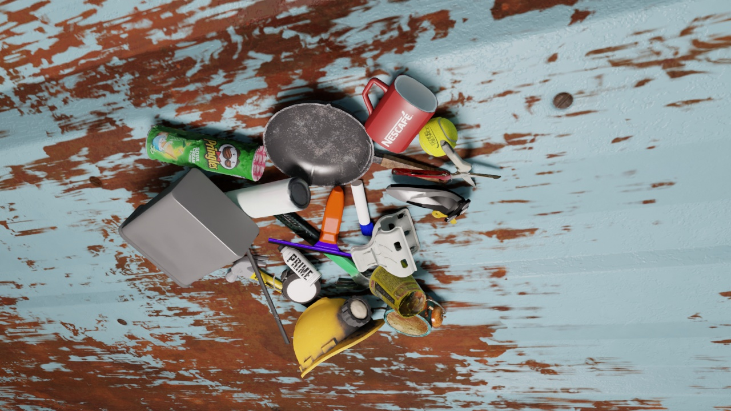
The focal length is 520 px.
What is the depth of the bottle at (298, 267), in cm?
119.3
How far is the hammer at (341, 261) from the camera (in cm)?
116.1
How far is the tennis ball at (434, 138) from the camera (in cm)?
89.4
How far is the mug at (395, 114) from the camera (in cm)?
87.0
